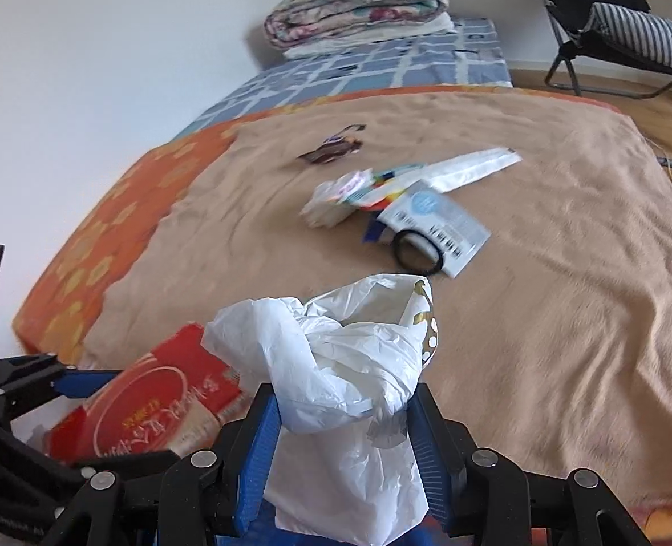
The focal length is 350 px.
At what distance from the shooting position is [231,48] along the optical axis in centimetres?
119.5

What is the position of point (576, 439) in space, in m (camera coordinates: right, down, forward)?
(0.141, 0.095, 0.153)

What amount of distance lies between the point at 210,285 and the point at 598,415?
34.2 centimetres

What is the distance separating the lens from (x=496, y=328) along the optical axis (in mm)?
214

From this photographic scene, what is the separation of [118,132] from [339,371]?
3.544 ft

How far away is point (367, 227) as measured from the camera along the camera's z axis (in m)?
0.317

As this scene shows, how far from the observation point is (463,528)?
0.186 feet

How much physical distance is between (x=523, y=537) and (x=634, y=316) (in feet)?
0.731

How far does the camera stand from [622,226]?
23.6 centimetres

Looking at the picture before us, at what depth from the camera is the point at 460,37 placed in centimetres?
94.9

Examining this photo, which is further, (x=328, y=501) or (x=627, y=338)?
(x=627, y=338)

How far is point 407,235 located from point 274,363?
18.0 centimetres

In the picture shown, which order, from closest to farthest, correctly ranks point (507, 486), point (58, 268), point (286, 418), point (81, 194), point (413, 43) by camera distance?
point (507, 486) < point (286, 418) < point (58, 268) < point (81, 194) < point (413, 43)

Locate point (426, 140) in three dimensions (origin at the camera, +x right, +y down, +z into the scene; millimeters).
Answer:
(108, -162, 396)

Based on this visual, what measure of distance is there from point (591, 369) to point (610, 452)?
5.6 centimetres

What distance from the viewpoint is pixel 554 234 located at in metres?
0.253

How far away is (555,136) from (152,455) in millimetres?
478

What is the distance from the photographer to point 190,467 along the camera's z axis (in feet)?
0.223

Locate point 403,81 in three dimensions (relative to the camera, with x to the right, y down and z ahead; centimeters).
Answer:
(14.5, -42.7, 68.6)

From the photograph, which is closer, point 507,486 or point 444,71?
point 507,486

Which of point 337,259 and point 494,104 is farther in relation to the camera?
point 494,104

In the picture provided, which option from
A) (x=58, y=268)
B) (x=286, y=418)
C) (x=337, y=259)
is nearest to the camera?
(x=286, y=418)

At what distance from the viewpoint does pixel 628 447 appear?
0.443ft
